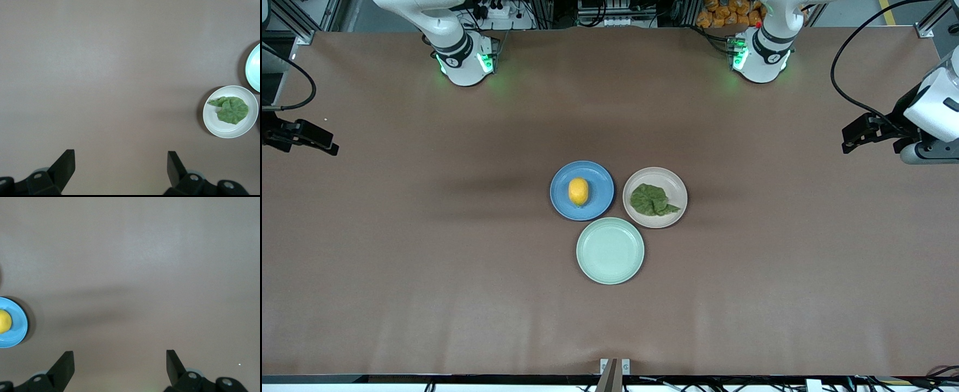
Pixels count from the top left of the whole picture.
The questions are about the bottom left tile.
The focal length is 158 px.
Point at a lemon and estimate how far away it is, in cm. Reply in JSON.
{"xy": [3, 321], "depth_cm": 54.3}
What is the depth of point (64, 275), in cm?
56.9
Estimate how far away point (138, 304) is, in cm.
58.9
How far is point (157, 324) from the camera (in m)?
0.604
